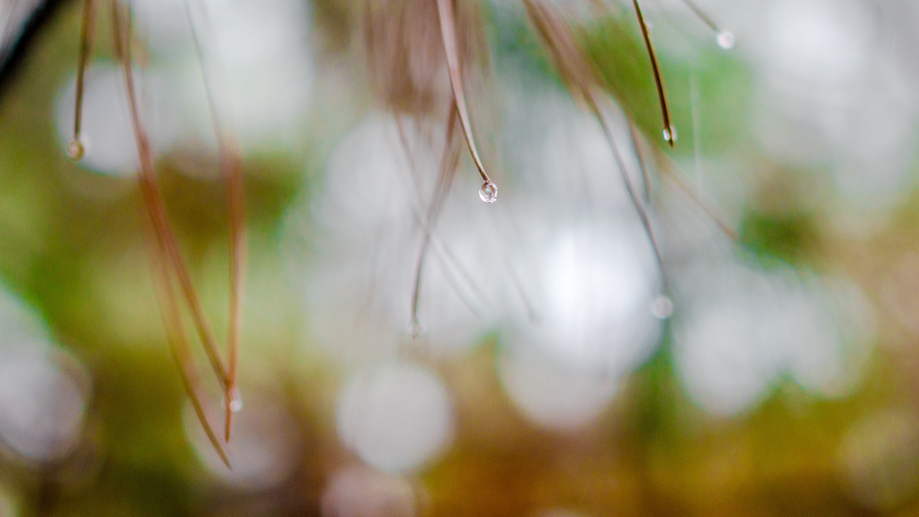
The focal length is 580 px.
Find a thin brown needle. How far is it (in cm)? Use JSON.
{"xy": [163, 218], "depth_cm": 6.6}
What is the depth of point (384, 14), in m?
0.084
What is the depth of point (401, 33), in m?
0.082
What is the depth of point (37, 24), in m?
0.064
